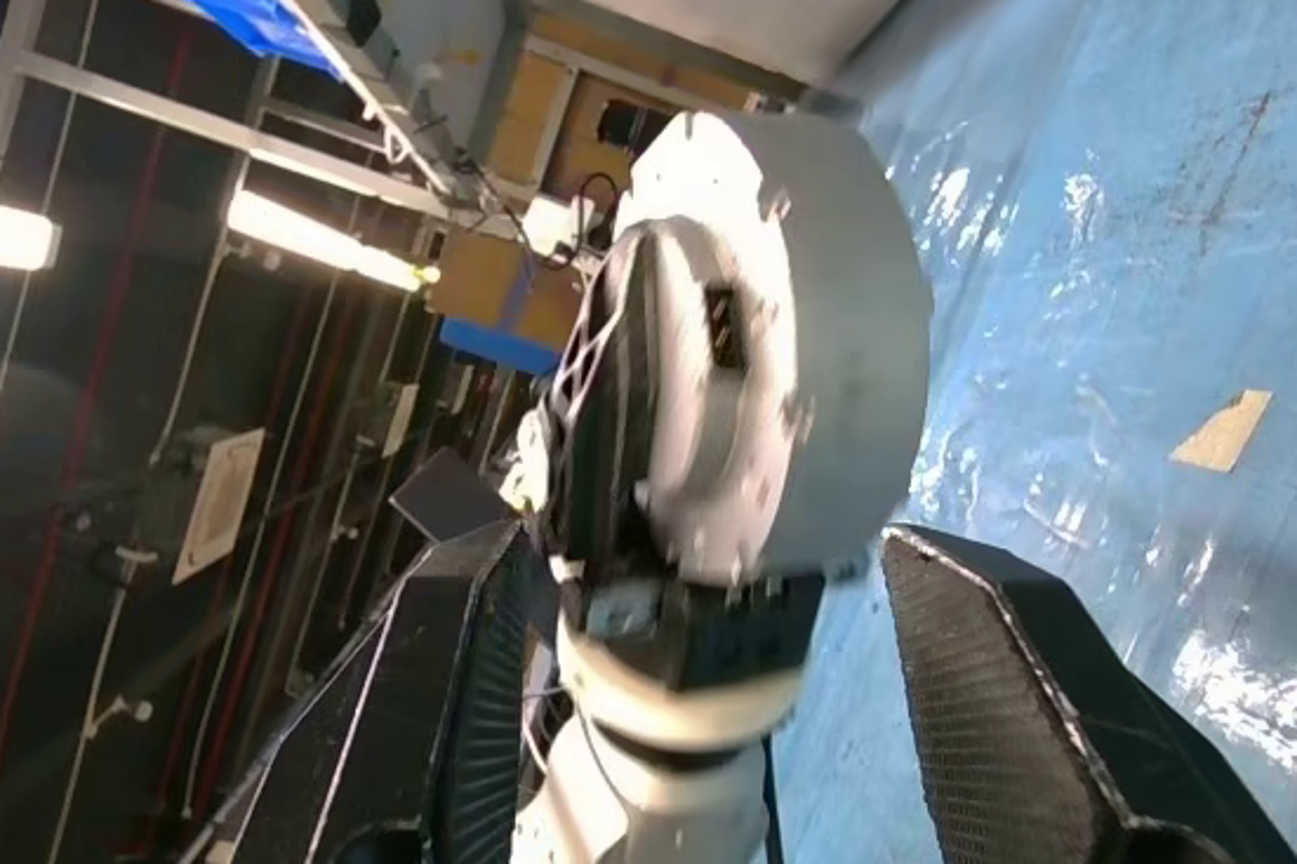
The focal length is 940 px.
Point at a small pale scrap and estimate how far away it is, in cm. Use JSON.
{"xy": [1218, 441], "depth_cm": 25.0}
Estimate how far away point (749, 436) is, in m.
0.127
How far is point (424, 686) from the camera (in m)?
0.069
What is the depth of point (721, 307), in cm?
12.7
